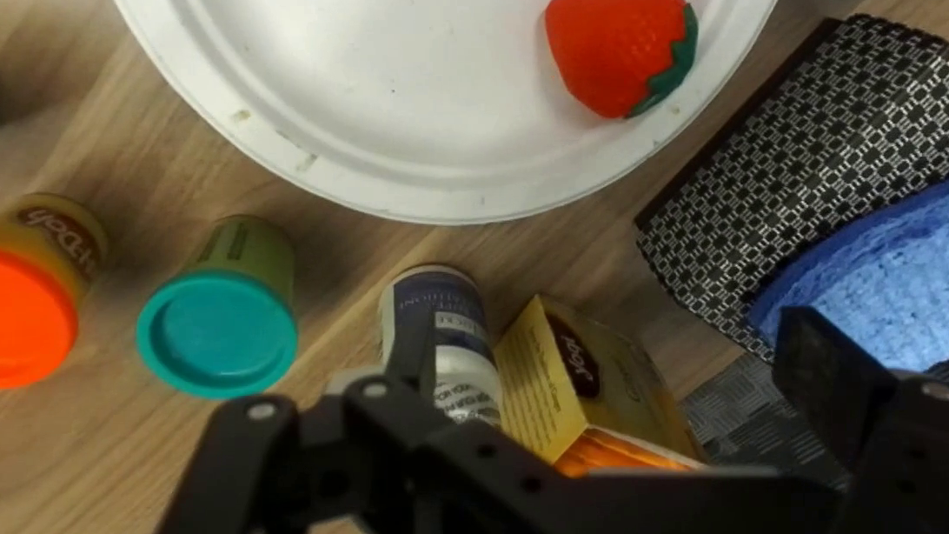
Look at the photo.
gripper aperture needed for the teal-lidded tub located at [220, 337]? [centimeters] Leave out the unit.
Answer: 6.3
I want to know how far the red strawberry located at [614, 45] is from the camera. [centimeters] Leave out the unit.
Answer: 20.6
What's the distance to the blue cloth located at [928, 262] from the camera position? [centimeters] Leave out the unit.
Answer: 20.1
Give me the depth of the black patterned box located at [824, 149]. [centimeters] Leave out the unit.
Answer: 20.7
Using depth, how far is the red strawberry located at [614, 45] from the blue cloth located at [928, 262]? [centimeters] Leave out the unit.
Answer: 12.0
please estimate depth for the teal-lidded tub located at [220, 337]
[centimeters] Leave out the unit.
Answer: 21.6
